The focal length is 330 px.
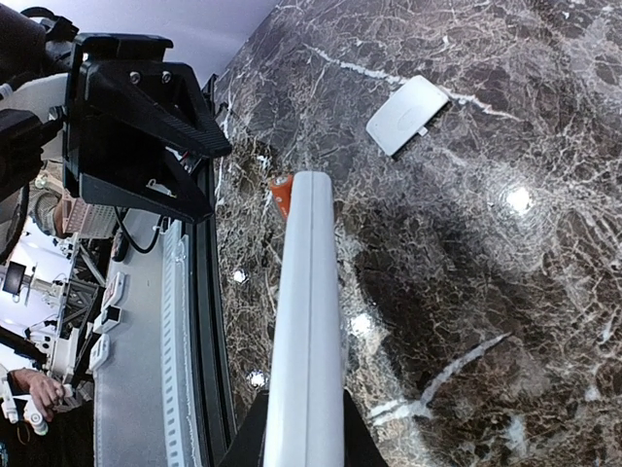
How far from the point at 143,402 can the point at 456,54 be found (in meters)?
0.447

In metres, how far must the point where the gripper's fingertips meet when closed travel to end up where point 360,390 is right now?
0.063

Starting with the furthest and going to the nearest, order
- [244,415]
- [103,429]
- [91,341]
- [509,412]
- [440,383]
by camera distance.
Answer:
1. [91,341]
2. [103,429]
3. [244,415]
4. [440,383]
5. [509,412]

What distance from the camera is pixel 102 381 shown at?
1.674ft

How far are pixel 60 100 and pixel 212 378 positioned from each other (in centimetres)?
22.5

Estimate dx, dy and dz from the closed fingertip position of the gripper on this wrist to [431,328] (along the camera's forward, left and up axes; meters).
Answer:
(0.038, -0.055, 0.012)

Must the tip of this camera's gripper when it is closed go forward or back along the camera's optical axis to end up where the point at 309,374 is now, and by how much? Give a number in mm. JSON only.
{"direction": "back", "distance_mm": 25}

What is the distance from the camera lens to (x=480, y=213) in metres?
0.131

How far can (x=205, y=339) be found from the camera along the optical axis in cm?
27.0

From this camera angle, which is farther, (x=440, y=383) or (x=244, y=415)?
(x=244, y=415)

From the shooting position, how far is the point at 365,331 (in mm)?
157

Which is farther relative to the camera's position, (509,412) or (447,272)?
(447,272)

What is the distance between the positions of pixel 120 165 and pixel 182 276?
0.634 feet

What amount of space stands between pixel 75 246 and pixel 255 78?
11.293 ft

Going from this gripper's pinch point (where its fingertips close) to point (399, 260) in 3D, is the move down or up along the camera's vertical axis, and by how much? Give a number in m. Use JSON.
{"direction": "up", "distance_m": 0.039}

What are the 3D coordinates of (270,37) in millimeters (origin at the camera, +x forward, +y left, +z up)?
(441, 47, 296)

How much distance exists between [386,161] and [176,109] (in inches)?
4.85

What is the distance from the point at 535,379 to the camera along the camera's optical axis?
91mm

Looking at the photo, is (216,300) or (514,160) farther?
(216,300)

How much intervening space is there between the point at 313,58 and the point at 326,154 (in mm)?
141

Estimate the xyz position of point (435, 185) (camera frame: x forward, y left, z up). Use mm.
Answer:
(154, -66, 24)

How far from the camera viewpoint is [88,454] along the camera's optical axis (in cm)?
60.1

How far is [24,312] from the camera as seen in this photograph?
95.73 inches

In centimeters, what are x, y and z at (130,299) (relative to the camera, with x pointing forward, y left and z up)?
(49.4, 28.3, -10.7)

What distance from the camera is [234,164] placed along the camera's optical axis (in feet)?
1.141

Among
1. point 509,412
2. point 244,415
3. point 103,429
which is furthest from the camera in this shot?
point 103,429

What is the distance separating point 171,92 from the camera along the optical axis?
0.167 metres
